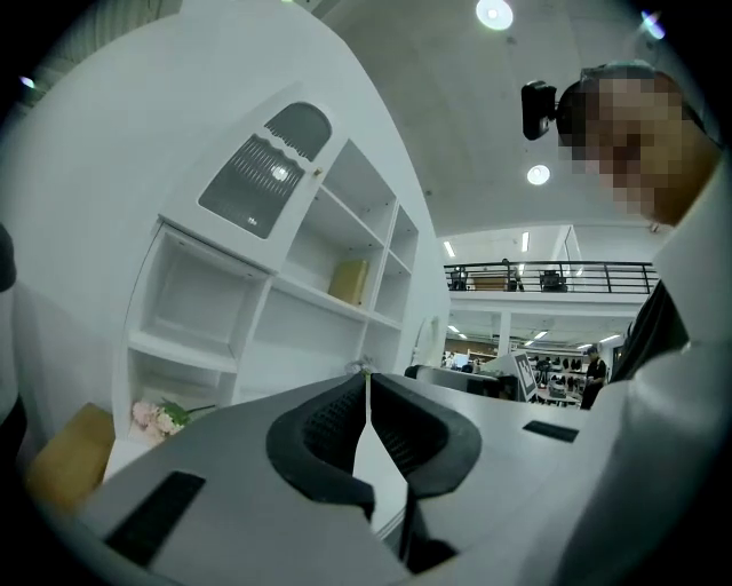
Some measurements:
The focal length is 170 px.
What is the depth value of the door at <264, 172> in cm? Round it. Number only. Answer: 36
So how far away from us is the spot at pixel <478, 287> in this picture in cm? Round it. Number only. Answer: 424
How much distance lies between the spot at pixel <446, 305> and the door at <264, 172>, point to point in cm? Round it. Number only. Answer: 256
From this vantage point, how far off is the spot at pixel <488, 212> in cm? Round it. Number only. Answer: 428
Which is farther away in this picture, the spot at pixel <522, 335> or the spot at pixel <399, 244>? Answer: spot at pixel <522, 335>
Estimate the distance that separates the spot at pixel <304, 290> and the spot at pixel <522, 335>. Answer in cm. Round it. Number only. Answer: 632
